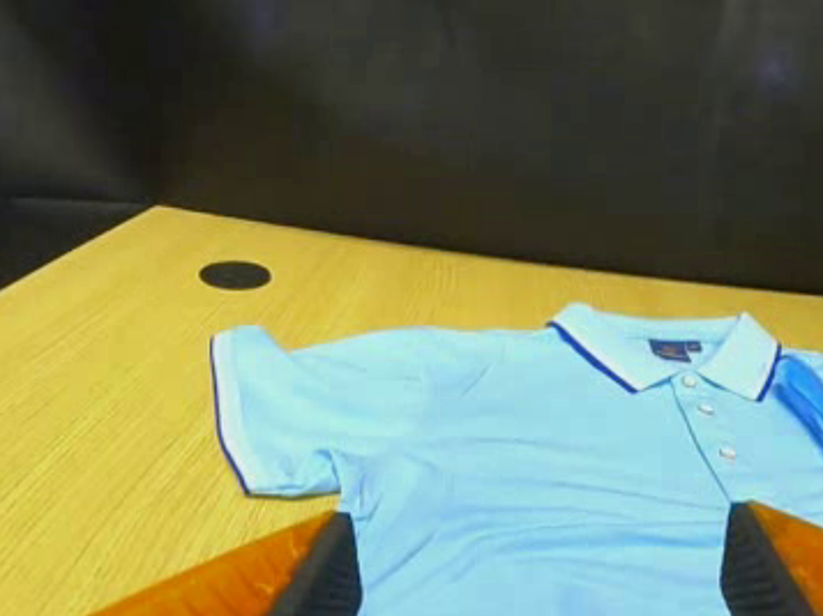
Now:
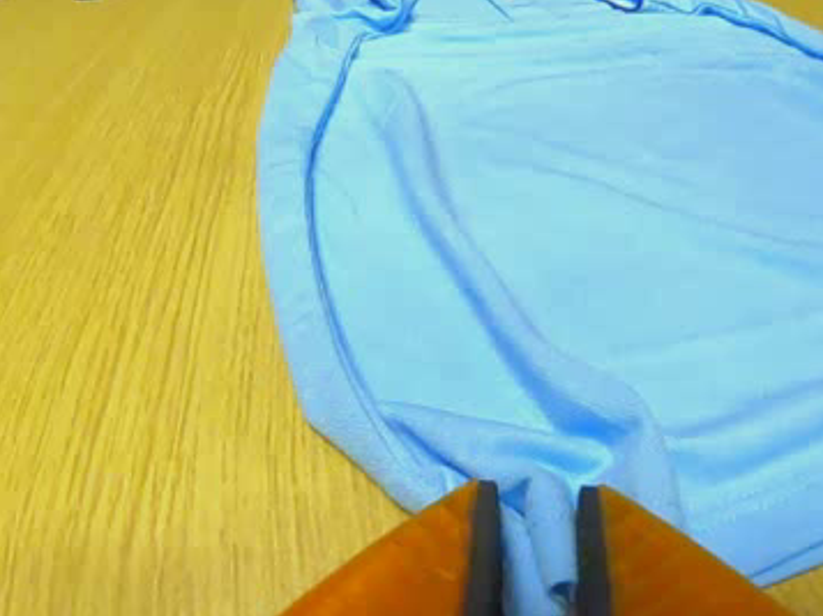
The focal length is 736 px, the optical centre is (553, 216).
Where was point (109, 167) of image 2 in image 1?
out of view
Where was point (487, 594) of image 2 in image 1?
on the gripper
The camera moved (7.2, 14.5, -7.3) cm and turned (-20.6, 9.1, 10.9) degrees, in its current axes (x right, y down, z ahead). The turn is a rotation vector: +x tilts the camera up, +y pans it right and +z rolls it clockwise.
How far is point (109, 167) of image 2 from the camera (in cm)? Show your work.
Same point in image 1: out of view, so can't triangulate
Estimated depth ≈ 27.7 cm
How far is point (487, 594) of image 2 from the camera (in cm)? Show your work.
Same point in image 1: it moves with the camera, so can't triangulate
Estimated depth ≈ 10.4 cm
